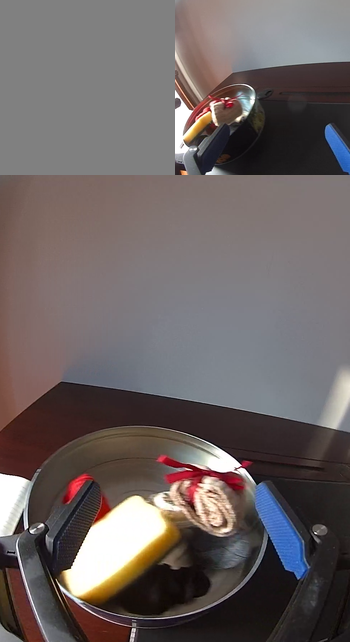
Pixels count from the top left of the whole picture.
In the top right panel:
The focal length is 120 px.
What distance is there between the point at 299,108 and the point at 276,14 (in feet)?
1.313

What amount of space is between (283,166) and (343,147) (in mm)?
157

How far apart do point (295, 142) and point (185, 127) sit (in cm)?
33.7

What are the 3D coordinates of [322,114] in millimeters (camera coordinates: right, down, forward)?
(139, 63, 243)

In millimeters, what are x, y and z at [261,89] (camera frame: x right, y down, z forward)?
(-5, 7, 455)

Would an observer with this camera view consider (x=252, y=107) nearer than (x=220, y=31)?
Yes

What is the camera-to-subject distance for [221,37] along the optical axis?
66.0 centimetres

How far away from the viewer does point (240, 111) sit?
0.260 meters

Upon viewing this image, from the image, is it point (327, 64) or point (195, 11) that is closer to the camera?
point (327, 64)

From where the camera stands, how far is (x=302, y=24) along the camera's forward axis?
1.333ft

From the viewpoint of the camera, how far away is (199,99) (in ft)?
4.859

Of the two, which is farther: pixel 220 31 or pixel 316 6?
pixel 220 31

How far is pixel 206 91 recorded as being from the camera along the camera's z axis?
124.8cm

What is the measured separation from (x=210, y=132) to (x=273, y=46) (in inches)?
17.79

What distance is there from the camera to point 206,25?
0.656 meters

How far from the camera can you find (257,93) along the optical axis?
1.436 feet

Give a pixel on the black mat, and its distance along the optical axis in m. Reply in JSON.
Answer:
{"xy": [318, 123], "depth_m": 0.228}

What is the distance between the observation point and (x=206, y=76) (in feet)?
3.438
